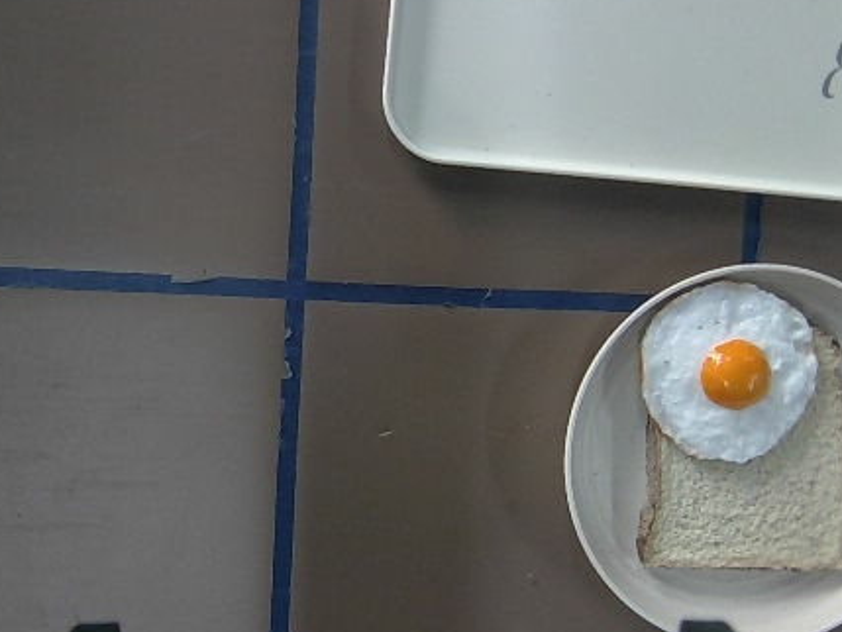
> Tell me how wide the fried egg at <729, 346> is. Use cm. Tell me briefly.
Something like 8.8 cm.
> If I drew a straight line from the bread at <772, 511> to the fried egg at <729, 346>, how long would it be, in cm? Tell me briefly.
Approximately 9.3 cm.
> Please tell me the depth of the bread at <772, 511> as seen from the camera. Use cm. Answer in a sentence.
The depth is 47.1 cm.
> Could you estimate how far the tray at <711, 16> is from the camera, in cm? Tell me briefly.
47.2 cm from the camera.
